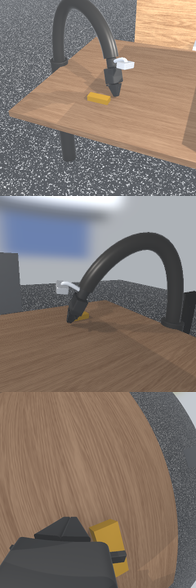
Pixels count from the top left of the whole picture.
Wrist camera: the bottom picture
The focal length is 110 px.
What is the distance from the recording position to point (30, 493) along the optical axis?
120 millimetres

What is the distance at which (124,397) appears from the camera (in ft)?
0.65

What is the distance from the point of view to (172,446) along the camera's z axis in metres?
1.38

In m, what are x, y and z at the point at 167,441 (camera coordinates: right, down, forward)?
(1.076, -0.731, 1.341)

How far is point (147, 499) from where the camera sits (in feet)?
0.60

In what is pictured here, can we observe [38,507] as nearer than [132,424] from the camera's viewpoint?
Yes

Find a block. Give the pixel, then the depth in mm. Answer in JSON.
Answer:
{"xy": [112, 539], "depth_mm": 129}

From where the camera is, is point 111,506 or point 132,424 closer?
point 111,506

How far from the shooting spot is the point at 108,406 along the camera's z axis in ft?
0.58

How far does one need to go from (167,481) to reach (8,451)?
29.8 centimetres

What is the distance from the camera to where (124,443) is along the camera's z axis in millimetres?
176

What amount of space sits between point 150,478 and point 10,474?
0.741ft

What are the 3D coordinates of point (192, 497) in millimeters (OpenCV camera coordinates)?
(1746, 128, 1509)

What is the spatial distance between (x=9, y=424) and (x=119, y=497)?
0.21 metres

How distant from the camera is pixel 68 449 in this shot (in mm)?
142

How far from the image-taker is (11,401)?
110mm

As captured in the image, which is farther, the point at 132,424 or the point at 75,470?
the point at 132,424
